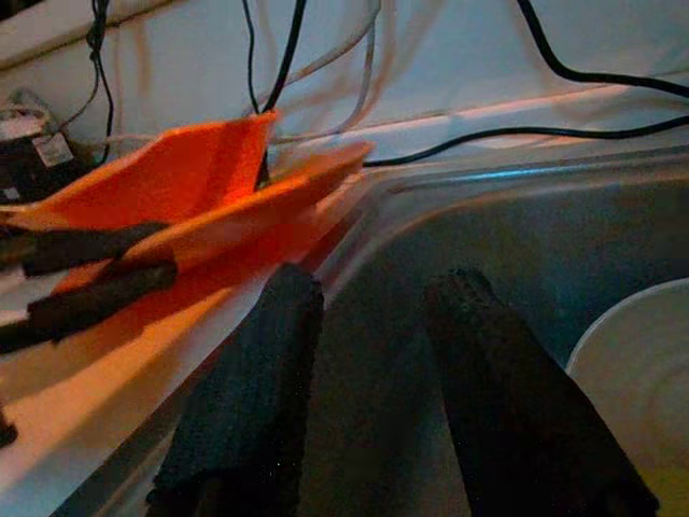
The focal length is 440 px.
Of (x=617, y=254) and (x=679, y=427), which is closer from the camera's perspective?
(x=679, y=427)

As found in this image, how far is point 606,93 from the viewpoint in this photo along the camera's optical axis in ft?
1.077

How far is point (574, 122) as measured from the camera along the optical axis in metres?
0.341

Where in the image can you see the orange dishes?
[182, 171]

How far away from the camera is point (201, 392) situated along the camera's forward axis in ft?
0.218

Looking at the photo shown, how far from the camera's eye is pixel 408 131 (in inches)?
15.86

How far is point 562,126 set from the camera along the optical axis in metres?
0.346

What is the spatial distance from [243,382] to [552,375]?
0.155ft

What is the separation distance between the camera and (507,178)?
30.5cm

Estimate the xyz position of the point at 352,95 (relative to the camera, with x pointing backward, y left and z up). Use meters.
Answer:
(-0.415, -0.008, 0.151)

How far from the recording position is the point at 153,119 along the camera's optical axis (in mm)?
516

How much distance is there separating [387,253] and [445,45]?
210 millimetres

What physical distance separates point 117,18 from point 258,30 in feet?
0.561

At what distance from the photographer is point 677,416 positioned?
254mm

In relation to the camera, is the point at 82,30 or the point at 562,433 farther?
the point at 82,30

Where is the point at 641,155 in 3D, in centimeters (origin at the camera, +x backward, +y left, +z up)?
(-27.9, -19.3, 6.3)

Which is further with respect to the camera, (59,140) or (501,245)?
(59,140)

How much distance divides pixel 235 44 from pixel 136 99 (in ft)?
0.546
